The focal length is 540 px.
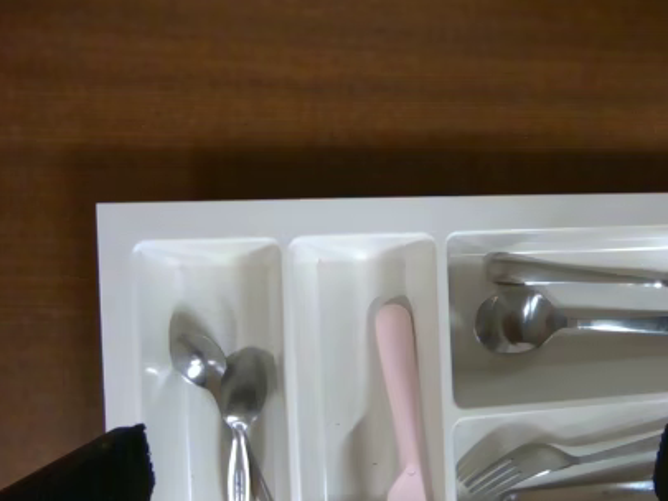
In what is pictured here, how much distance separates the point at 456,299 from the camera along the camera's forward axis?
32.9cm

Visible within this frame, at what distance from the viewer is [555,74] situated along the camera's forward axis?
34.2 centimetres

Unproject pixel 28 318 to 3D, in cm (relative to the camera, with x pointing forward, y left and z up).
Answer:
(34.0, 17.8, -4.1)

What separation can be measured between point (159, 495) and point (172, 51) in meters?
0.264

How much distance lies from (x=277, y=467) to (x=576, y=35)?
0.338m

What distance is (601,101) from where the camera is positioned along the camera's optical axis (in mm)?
341

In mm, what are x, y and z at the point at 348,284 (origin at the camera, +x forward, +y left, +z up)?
(332, -10, -21)

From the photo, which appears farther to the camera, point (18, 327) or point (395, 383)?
point (18, 327)

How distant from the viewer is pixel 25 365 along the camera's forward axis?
1.111 ft

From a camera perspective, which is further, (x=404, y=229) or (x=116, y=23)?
(x=116, y=23)

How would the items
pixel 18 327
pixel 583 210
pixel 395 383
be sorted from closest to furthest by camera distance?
pixel 583 210 < pixel 395 383 < pixel 18 327

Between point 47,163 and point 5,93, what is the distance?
4.8 centimetres

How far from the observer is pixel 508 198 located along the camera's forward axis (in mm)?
288

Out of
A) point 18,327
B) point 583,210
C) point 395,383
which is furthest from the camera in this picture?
point 18,327

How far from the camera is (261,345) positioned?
0.332m

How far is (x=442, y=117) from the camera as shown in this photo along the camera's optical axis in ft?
1.121

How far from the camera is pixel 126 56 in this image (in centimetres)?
34.7

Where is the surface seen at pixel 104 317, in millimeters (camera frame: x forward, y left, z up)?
(288, 115, -34)

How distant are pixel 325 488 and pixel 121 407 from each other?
12.9 centimetres

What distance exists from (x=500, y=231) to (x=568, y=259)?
7.6 centimetres

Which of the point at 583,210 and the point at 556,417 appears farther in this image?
the point at 556,417

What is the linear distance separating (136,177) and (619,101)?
0.315 m

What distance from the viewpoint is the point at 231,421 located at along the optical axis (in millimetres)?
318
